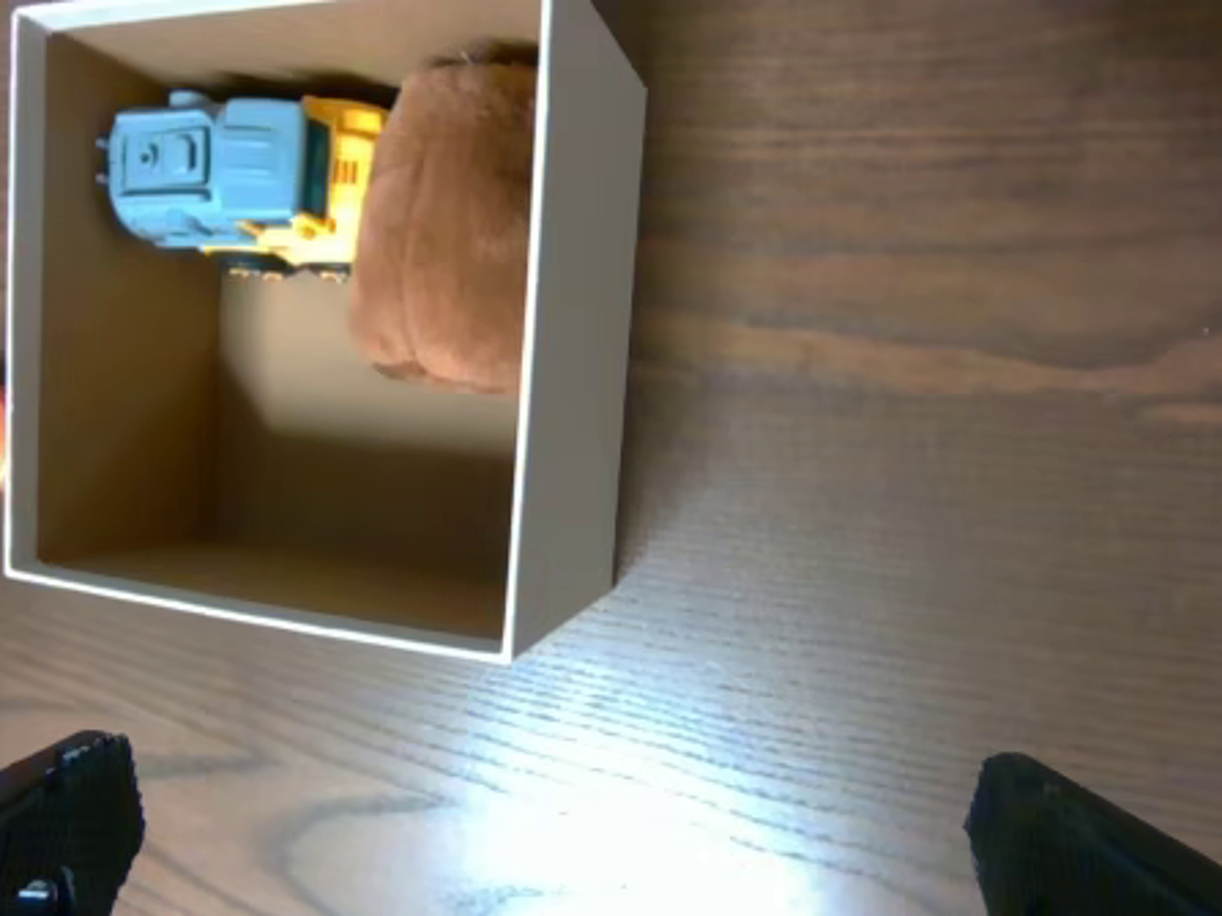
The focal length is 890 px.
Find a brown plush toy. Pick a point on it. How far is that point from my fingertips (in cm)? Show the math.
Where the fingertips would meet: at (544, 814), depth ≈ 9.5 cm
Brown plush toy: at (441, 255), depth ≈ 25.6 cm
Ahead = object depth − fingertip depth = 25.6 − 9.5 = 16.1 cm
Right of the fingertips ≈ -3.0 cm
Down from the fingertips ≈ -10.2 cm
Straight-line distance = √(ahead² + right² + down²) = √(16.1² + (-3.0)² + (-10.2)²) = 19.3 cm
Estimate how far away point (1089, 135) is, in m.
0.276
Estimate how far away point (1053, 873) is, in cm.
8.1
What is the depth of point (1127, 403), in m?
0.278
